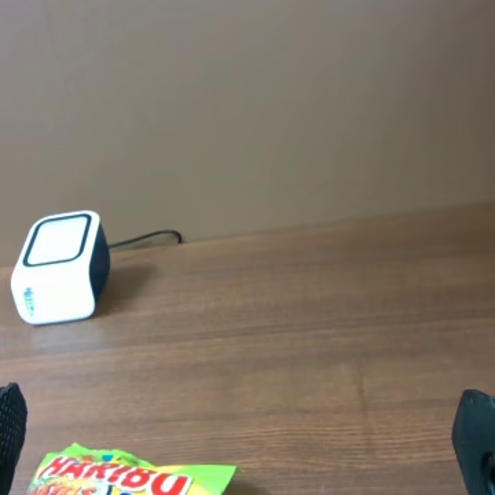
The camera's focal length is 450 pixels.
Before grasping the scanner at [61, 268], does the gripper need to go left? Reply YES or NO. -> YES
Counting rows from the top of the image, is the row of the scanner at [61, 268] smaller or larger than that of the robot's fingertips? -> smaller
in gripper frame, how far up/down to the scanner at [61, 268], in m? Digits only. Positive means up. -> -0.152
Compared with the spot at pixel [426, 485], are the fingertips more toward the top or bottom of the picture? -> top
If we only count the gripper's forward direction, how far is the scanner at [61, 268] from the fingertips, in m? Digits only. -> 0.356
